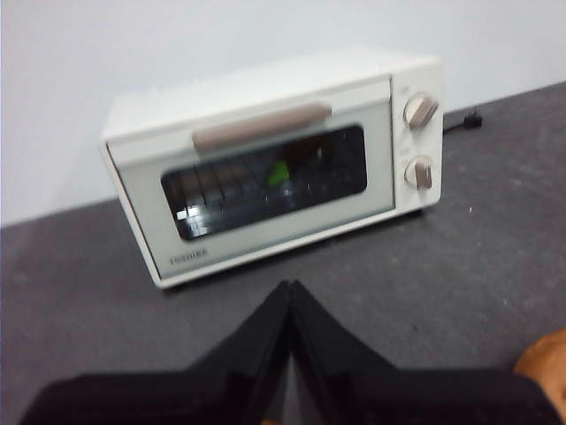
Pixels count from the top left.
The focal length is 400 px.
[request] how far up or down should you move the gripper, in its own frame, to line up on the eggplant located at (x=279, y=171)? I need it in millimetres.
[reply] Down 44 millimeters.
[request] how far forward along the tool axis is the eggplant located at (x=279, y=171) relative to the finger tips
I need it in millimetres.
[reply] About 339 millimeters.
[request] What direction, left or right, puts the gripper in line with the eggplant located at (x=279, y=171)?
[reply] Left.
